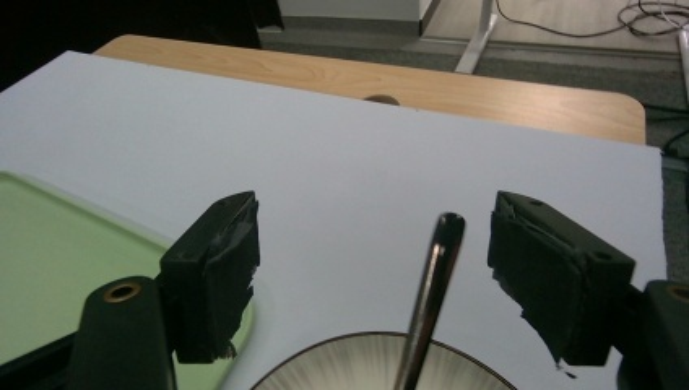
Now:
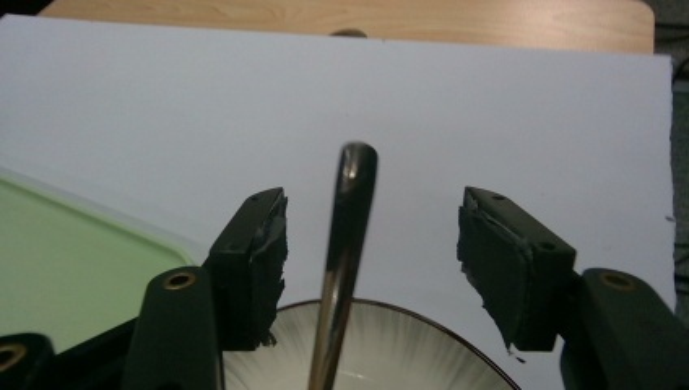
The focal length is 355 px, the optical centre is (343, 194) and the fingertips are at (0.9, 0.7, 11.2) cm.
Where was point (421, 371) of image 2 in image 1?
out of view
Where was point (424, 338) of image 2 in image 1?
[462, 373]
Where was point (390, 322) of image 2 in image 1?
[433, 355]
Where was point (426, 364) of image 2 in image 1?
out of view
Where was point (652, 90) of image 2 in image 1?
[646, 173]
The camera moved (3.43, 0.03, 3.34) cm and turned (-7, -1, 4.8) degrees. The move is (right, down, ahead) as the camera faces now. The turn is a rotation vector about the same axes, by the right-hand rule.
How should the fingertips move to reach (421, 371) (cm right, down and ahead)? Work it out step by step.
Same point in image 1: out of view, so can't triangulate
Estimated depth ≈ 15.1 cm
Right of the camera = (x − centre x) × depth ÷ focal length = (421 − 343) × 15.1 ÷ 355 = 3.3 cm
Down from the camera = (y − centre y) × depth ÷ focal length = (371 − 194) × 15.1 ÷ 355 = 7.5 cm
From the fingertips = (right, down, depth) − fingertips = (3.3, 7.5, 15.1) − (0.9, 0.7, 11.2) = (2.4, 6.8, 3.9) cm
Between the fingers? no
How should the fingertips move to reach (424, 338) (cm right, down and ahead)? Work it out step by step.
Same point in image 1: (462, 373)
Lens distortion: small
With the camera's turn undone = (462, 373) rotated by (7, 1, -4.8) degrees = (475, 312)
Disparity in x = 475 − 424 = 51 px
Pixels from centre = 475 − 343 = 132 px
Depth = (focal length × move right − pixels from centre × move ahead) ÷ disparity = (355 × 3.43 − 132 × 3.34) ÷ 51 = (1217.65 − 440.88) ÷ 51 = 776.77 ÷ 51 = 15.2 cm
Right of the camera = (x − centre x) × depth ÷ focal length = (424 − 343) × 15.2 ÷ 355 = 3.5 cm
Down from the camera = (y − centre y) × depth ÷ focal length = (338 − 194) × 15.2 ÷ 355 = 6.2 cm
From the fingertips = (right, down, depth) − fingertips = (3.5, 6.2, 15.2) − (0.9, 0.7, 11.2) = (2.6, 5.5, 4.0) cm
Between the fingers? no
